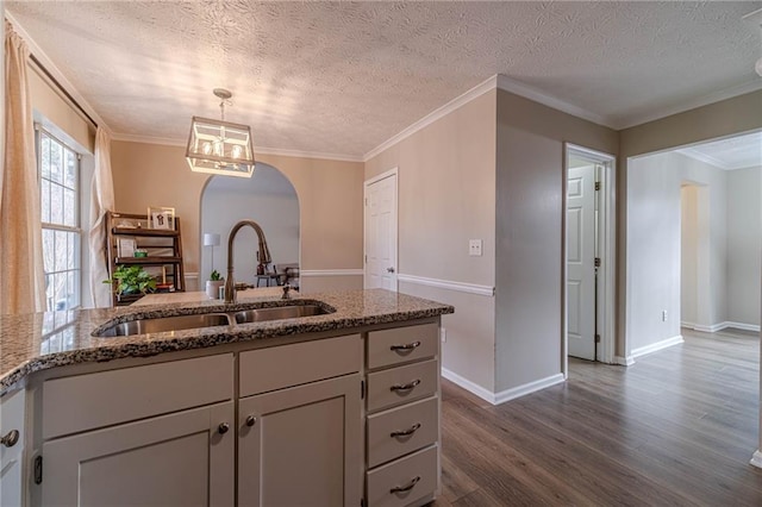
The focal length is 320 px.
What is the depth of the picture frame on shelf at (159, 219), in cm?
373.6
